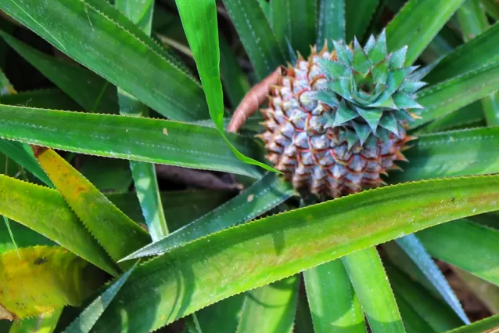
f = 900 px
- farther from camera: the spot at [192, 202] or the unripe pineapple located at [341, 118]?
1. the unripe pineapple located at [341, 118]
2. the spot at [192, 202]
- 2. the spot at [192, 202]
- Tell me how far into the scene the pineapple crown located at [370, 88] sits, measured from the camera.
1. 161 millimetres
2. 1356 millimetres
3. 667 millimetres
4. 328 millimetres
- 3. 667 millimetres
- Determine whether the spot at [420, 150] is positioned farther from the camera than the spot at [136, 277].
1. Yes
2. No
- 1. Yes
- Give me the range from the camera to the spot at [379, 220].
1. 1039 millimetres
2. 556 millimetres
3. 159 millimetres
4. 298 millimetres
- 2. 556 millimetres
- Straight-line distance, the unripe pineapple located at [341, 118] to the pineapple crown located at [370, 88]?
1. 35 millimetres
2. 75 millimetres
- 1. 35 millimetres
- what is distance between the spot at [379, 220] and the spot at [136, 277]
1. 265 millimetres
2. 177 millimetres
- 2. 177 millimetres
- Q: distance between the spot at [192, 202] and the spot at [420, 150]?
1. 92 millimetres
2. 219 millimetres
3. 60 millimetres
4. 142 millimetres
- 2. 219 millimetres
